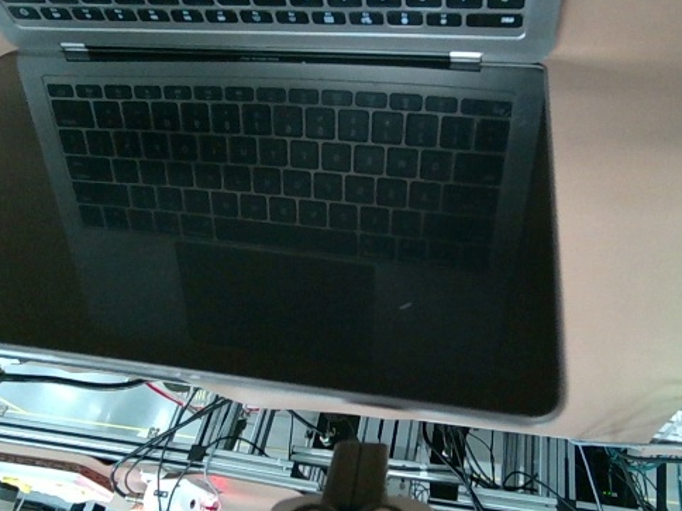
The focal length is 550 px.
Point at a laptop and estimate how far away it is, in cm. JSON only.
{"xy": [293, 130], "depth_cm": 24.5}
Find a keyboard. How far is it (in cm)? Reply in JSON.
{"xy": [375, 175], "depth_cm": 22.2}
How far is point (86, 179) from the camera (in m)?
0.228
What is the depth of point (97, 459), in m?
1.388
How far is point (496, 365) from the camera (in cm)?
15.9
